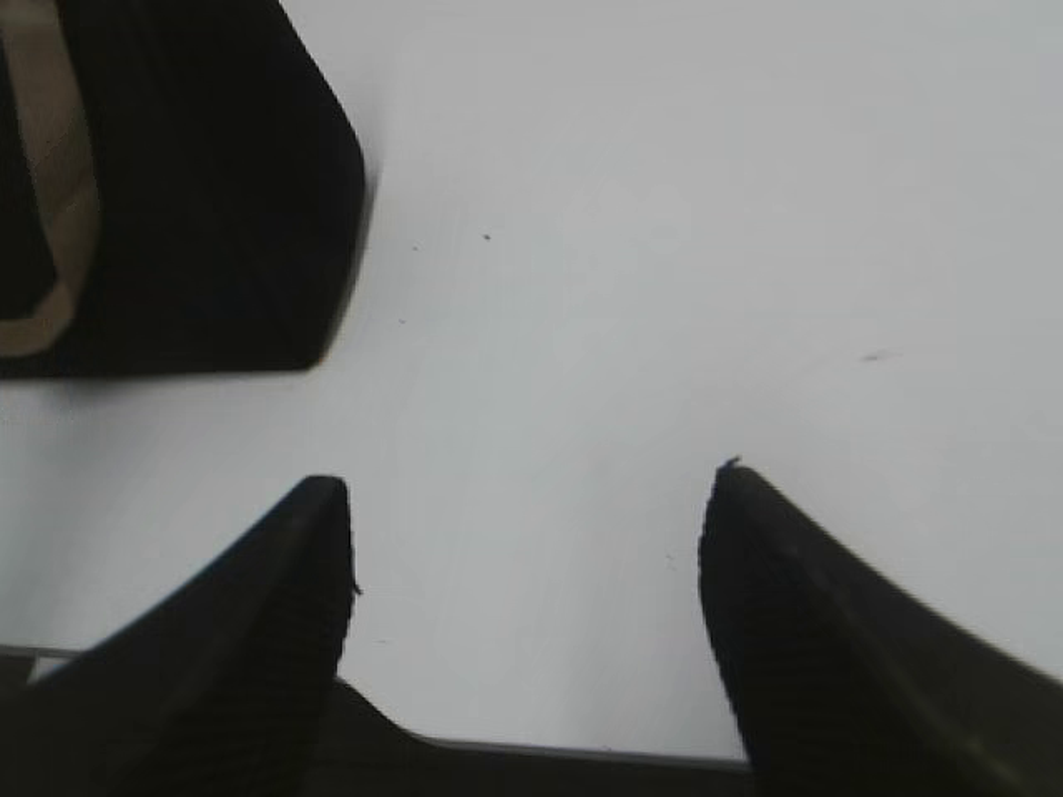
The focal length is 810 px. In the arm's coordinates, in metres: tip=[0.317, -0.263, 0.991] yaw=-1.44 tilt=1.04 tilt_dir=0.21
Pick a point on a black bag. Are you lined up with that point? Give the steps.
Black bag: at (200, 185)
Spot straight below the gripper: (591, 780)
Error right in the picture ≈ -0.145 m
Error up in the picture ≈ 0.211 m
Picture right, in the arm's axes = (cos(yaw), sin(yaw)) = (cos(-1.44), sin(-1.44)) = (0.130, -0.991)
Picture up, in the arm's axes = (-sin(yaw), cos(yaw)) = (0.991, 0.130)
Move = error right × picture right + error up × picture up = -0.145 × (0.130, -0.991) + 0.211 × (0.991, 0.130) = (0.190, 0.171) m
Target = tip + move = (0.317, -0.263) + (0.190, 0.171) = (0.507, -0.092) m
Length of the move = √(0.190² + 0.171²) = 0.256 m
Lined up (within 0.02 m)? 0.256 ≥ 0.02, so no
